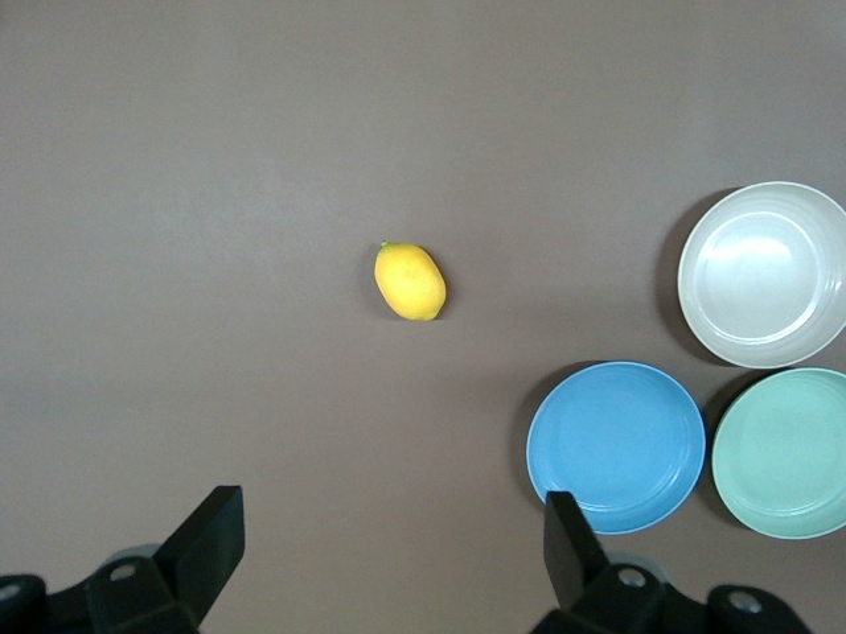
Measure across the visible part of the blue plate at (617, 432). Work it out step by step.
Physical span ≈ 19.3 cm
Edges: (544, 401), (692, 489)
Span in the image = √((692 - 544)² + (489 - 401)²) = 172 px
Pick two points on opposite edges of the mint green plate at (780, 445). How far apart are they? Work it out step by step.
Physical span ≈ 18.8 cm
Edges: (779, 374), (779, 536)
Span in the image = 536 - 374 = 162 px
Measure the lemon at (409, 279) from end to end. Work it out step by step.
Physical span ≈ 7.4 cm
Edges: (409, 245), (409, 318)
Span in the image = 318 - 245 = 73 px
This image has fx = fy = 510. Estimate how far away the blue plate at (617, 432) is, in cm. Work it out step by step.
Depth = focal length × physical span / span in the image = 510 × 19.3 / 172 = 57.2 cm
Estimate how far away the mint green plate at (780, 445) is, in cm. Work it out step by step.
Depth = focal length × physical span / span in the image = 510 × 18.8 / 162 = 59.2 cm
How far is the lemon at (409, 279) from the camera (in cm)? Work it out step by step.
Depth = focal length × physical span / span in the image = 510 × 7.4 / 73 = 51.7 cm
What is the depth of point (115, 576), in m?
0.10
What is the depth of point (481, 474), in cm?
58.8
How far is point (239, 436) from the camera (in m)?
0.58
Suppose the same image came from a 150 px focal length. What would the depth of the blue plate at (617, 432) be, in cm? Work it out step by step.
Depth = focal length × physical span / span in the image = 150 × 19.3 / 172 = 16.8 cm
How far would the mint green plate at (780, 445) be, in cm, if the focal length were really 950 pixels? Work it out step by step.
Depth = focal length × physical span / span in the image = 950 × 18.8 / 162 = 110.2 cm
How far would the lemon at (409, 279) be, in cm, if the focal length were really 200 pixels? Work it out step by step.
Depth = focal length × physical span / span in the image = 200 × 7.4 / 73 = 20.3 cm
